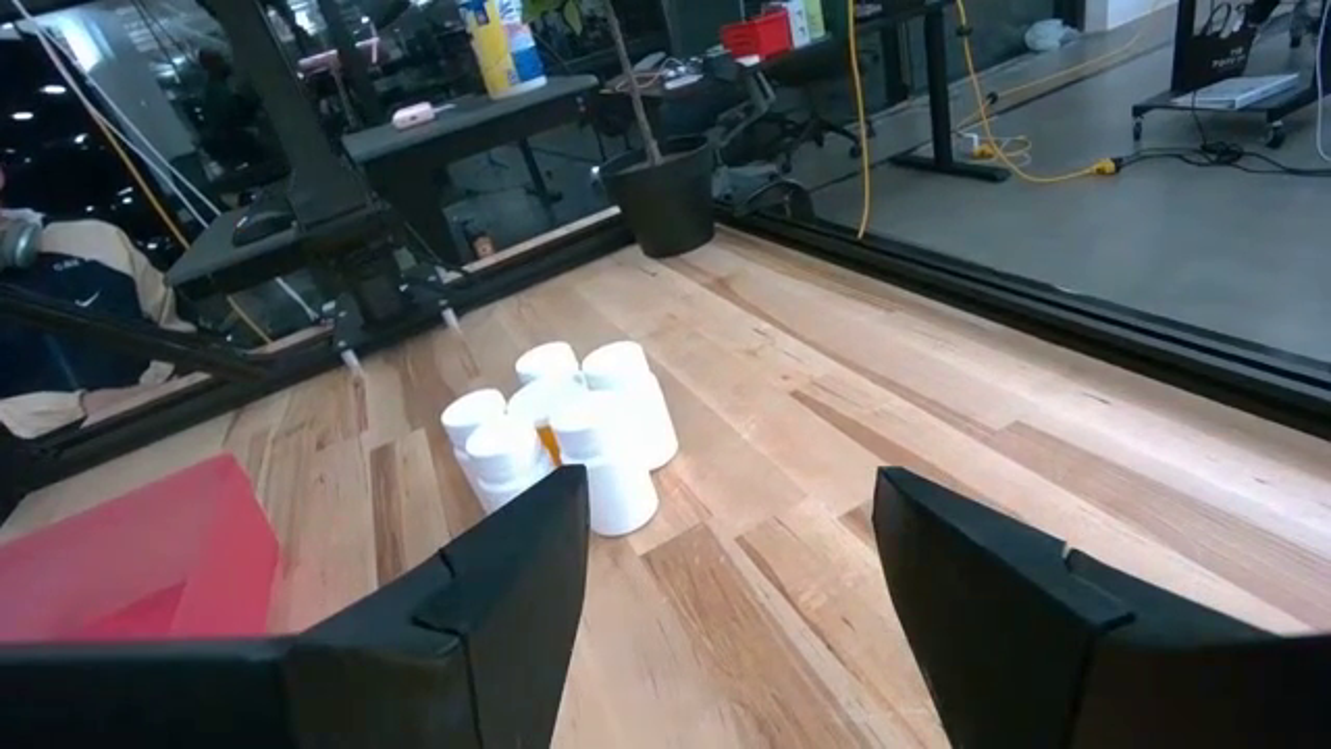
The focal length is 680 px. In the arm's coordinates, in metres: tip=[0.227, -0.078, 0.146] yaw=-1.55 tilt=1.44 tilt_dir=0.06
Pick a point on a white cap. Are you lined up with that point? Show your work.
White cap: at (479, 406)
Where the gripper would land if it went straight down: below the picture
Gap right in the picture ≈ -0.153 m
Gap up in the picture ≈ 0.235 m
Picture right, in the arm's axes = (cos(yaw), sin(yaw)) = (cos(-1.55), sin(-1.55)) = (0.021, -1.000)
Picture up, in the arm's axes = (-sin(yaw), cos(yaw)) = (1.000, 0.021)
Move = gap right × picture right + gap up × picture up = -0.153 × (0.021, -1.000) + 0.235 × (1.000, 0.021) = (0.232, 0.158) m
Target = tip + move = (0.227, -0.078) + (0.232, 0.158) = (0.459, 0.080) m
Length of the move = √(0.232² + 0.158²) = 0.281 m
Lined up (within 0.02 m)? 0.281 ≥ 0.02, so no
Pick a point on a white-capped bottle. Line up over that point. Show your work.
White-capped bottle: at (589, 419)
Where the gripper would land if it went straight down: below the picture
Gap right in the picture ≈ -0.084 m
Gap up in the picture ≈ 0.196 m
Picture right, in the arm's axes = (cos(yaw), sin(yaw)) = (cos(-1.55), sin(-1.55)) = (0.021, -1.000)
Picture up, in the arm's axes = (-sin(yaw), cos(yaw)) = (1.000, 0.021)
Move = gap right × picture right + gap up × picture up = -0.084 × (0.021, -1.000) + 0.196 × (1.000, 0.021) = (0.194, 0.088) m
Target = tip + move = (0.227, -0.078) + (0.194, 0.088) = (0.421, 0.010) m
Length of the move = √(0.194² + 0.088²) = 0.213 m
Lined up already (within 0.02 m)? 0.213 ≥ 0.02, so no
